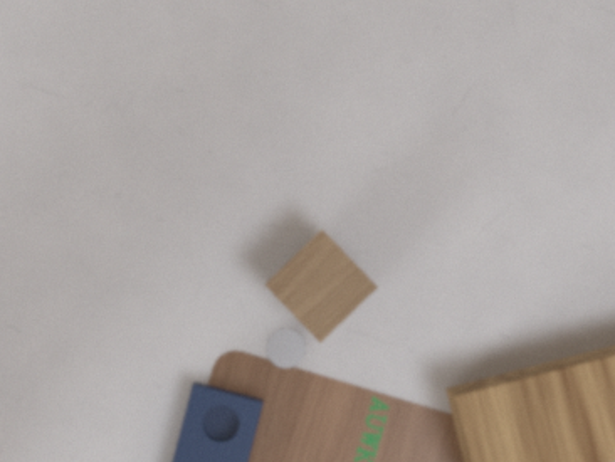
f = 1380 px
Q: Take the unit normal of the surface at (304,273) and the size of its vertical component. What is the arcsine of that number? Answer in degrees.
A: 90°
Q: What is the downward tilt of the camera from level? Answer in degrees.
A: 88°
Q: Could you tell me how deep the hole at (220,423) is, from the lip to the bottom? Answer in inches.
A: 0.3 in
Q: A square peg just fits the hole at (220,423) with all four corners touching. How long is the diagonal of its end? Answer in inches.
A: 0.8 in
